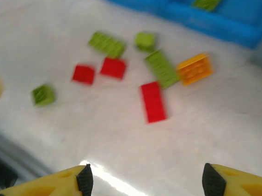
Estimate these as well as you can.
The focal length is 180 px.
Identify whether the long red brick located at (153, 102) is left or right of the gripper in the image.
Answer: Right.
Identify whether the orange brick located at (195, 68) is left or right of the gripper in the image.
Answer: Right.
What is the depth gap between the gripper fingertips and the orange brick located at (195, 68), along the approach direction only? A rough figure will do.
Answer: 20 cm.
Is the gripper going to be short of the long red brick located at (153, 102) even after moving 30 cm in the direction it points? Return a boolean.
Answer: False
